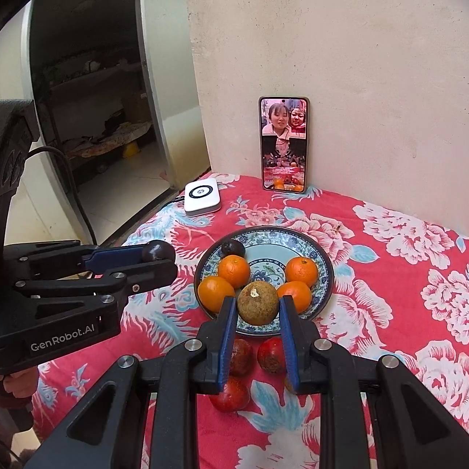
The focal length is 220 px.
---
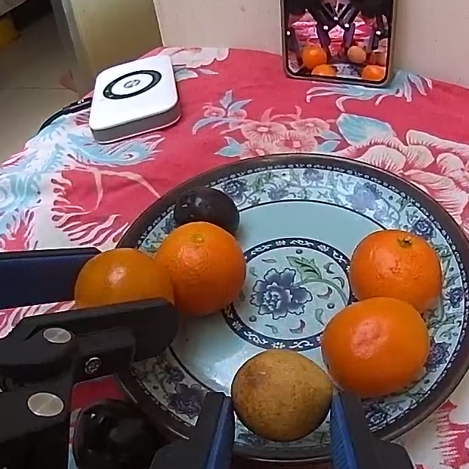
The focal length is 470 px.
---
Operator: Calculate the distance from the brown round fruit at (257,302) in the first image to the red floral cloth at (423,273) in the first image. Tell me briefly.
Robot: Around 9.4 inches, point to point.
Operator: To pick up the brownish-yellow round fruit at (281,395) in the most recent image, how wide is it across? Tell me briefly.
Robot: About 1.0 inches, judging by the image.
